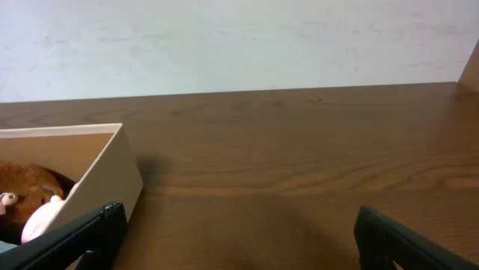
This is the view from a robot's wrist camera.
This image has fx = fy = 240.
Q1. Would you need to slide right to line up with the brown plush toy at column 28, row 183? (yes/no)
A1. no

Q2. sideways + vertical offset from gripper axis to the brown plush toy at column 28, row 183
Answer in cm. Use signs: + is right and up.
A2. (-22.8, -8.6)

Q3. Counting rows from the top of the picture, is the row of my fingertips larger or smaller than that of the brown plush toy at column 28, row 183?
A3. larger

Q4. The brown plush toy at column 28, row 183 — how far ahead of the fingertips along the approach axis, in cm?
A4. 14.2

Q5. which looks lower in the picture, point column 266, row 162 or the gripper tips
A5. the gripper tips

